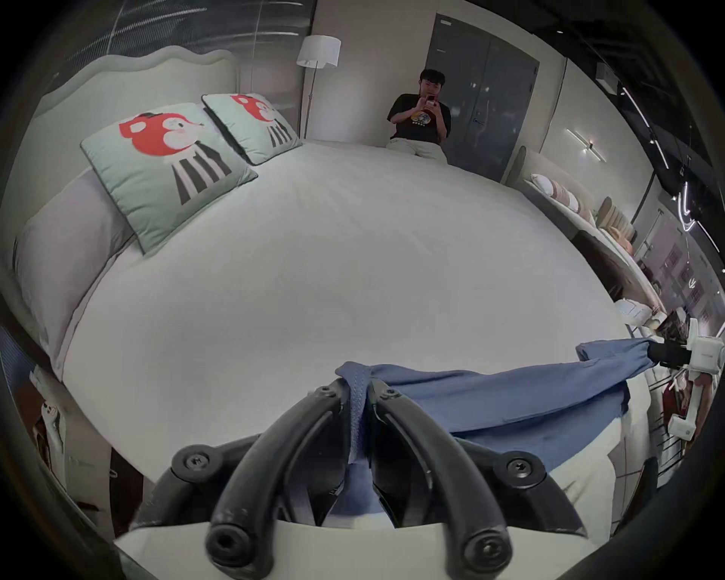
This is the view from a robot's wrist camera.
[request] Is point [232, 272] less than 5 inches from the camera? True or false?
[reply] False.
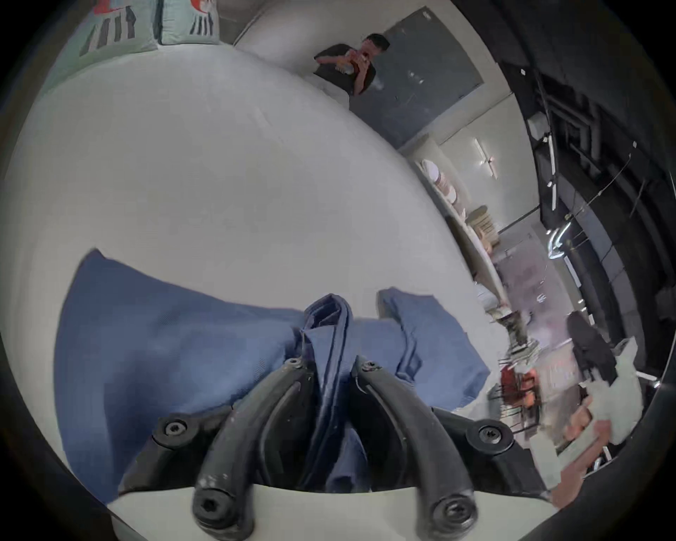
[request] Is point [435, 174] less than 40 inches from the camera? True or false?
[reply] False.
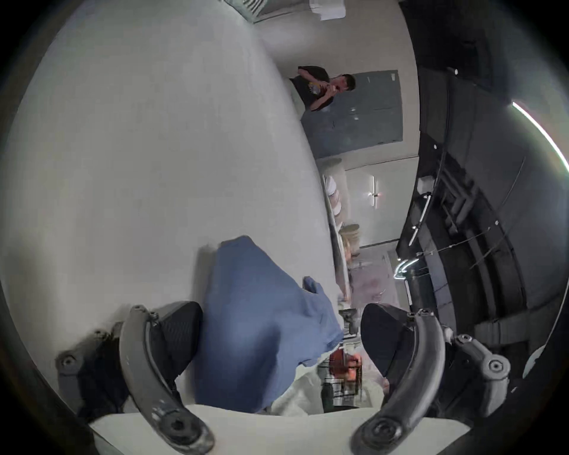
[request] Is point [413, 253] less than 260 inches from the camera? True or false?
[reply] True.
